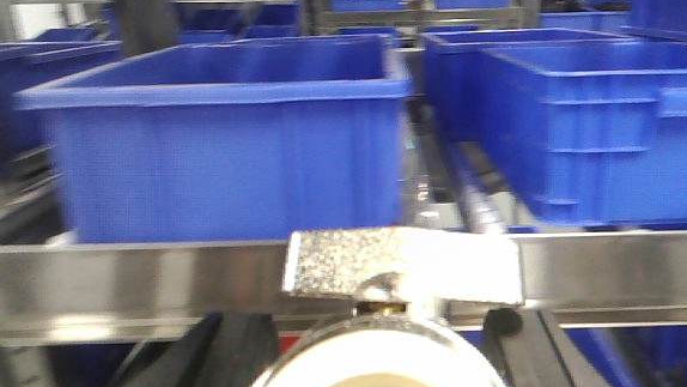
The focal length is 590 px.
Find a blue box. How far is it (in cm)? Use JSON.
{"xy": [230, 140], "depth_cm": 54.7}
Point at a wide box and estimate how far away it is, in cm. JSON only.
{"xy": [450, 56], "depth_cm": 104.1}
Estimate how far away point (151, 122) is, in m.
0.525
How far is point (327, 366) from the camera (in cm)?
9.6
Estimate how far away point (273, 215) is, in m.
0.577
